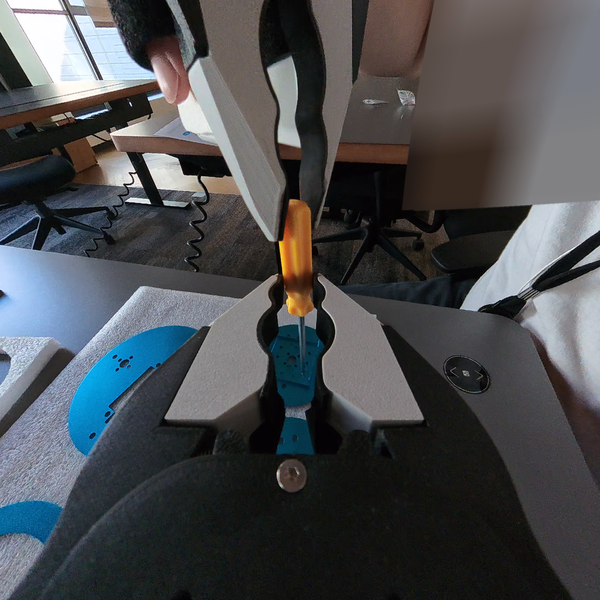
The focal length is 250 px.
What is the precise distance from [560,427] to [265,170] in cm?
26.0

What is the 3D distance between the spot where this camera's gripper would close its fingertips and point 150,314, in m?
0.206

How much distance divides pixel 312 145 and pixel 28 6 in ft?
15.252

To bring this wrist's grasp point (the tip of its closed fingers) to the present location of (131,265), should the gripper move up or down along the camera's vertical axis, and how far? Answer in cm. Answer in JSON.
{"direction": "up", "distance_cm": 3.2}

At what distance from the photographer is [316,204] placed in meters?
0.123

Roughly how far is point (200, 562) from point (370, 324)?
0.077m

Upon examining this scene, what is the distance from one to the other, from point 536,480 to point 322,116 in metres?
0.246

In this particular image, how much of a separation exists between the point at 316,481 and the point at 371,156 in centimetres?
51.4

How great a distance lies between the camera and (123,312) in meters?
0.278

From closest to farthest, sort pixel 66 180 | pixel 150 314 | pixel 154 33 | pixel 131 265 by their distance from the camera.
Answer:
pixel 154 33 → pixel 150 314 → pixel 131 265 → pixel 66 180

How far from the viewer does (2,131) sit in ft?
2.919

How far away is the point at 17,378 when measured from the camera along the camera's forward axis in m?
0.218

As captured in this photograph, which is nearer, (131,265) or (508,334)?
(508,334)

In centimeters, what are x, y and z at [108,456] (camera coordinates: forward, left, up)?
(5.7, 4.4, -3.6)

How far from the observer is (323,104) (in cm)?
10.4

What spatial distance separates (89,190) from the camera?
2300mm

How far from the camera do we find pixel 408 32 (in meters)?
0.224

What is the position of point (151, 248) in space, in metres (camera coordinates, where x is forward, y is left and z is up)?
(1.619, 0.954, 0.333)

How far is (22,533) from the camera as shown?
15.3 centimetres

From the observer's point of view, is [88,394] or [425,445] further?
[88,394]

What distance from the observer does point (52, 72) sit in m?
2.852

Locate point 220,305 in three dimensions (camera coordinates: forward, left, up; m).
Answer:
(0.280, 0.088, -0.006)

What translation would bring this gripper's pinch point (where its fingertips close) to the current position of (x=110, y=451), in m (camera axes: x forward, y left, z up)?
(-0.095, 0.043, -0.049)

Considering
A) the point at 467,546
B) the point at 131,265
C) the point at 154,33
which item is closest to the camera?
the point at 467,546

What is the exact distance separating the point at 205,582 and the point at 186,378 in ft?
0.150

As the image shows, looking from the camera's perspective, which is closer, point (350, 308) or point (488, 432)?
point (350, 308)

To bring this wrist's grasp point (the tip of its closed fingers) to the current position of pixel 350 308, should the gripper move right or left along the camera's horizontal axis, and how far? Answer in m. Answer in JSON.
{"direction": "right", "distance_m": 0.022}
